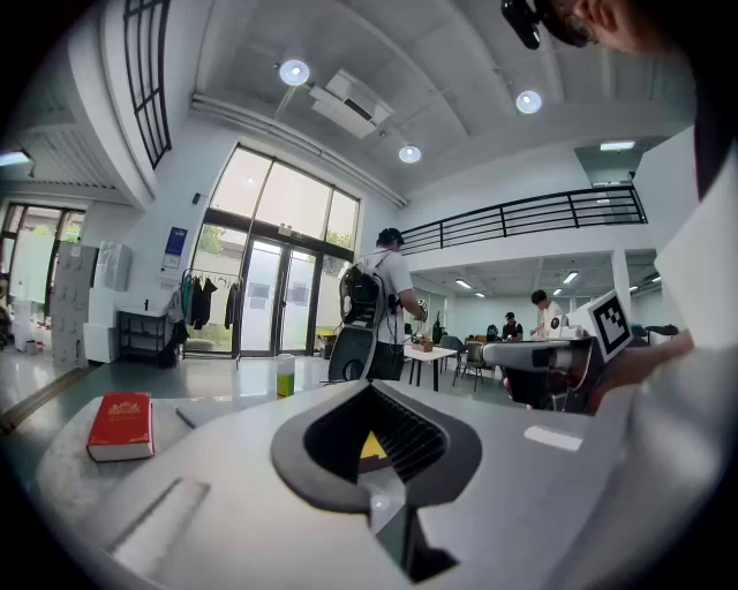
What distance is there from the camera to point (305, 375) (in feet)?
8.581

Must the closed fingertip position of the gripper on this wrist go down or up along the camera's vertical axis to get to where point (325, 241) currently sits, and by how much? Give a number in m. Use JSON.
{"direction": "up", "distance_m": 1.324}

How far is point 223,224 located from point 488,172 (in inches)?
235.16

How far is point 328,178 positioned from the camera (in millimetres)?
3895

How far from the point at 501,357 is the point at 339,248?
4.334 metres

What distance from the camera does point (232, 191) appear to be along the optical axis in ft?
8.537

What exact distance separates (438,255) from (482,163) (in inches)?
111.14

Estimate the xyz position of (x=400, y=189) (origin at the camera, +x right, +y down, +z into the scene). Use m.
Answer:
(1.046, -3.408, 5.082)

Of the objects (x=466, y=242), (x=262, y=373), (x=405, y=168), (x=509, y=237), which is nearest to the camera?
(x=262, y=373)

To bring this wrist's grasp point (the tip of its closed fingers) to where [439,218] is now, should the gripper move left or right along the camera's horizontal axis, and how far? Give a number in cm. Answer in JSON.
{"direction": "right", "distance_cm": 187.3}

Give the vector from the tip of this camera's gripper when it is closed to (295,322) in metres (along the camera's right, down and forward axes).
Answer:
(-1.558, 0.535, 3.430)

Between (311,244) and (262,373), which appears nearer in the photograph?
(262,373)

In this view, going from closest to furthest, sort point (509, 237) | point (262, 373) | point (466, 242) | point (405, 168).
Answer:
point (262, 373) < point (509, 237) < point (466, 242) < point (405, 168)

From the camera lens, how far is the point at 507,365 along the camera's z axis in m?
0.156

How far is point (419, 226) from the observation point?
4.616 m

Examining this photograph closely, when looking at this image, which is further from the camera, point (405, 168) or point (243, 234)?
point (405, 168)

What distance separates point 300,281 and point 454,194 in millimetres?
4446

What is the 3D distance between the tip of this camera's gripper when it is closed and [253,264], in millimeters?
3693

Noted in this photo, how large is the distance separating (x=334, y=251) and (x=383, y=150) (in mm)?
3200

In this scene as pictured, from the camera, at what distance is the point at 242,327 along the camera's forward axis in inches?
111.75

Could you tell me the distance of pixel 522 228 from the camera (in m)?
2.742

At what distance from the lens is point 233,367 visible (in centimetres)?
231.1

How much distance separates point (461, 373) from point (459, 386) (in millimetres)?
719

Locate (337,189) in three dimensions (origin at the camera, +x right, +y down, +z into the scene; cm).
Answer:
(-83.8, -284.8, 425.1)

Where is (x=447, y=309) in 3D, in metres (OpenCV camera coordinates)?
(3.116, 0.580, 6.449)

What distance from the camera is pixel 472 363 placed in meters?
2.606

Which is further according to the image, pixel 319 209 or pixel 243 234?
pixel 319 209
